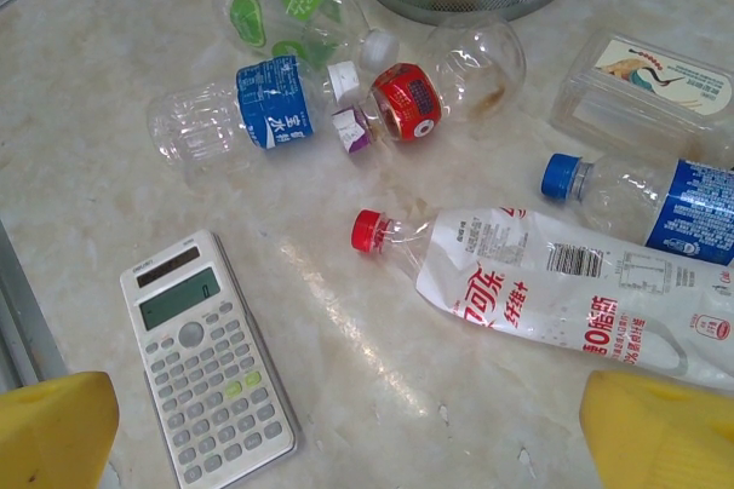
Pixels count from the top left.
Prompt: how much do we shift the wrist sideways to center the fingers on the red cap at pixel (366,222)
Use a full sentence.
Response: The off-center distance of the red cap at pixel (366,222) from the gripper centerline is 1.4 cm to the right.

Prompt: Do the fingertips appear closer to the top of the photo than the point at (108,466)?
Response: Yes.

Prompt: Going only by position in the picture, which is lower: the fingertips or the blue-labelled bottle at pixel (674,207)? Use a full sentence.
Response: The fingertips are lower in the picture.

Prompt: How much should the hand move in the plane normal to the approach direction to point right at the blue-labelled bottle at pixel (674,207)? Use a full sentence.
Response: The sideways and vertical offset from the gripper's axis to the blue-labelled bottle at pixel (674,207) is 18.7 cm to the right and 4.1 cm down.

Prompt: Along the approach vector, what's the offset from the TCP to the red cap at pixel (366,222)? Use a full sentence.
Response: Looking down the gripper's axis, the fingertips are behind the red cap at pixel (366,222) by 22.0 cm.

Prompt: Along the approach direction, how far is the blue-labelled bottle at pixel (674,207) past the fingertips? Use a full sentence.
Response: The fingertips would come level with the blue-labelled bottle at pixel (674,207) after a forward move of 17.5 cm.

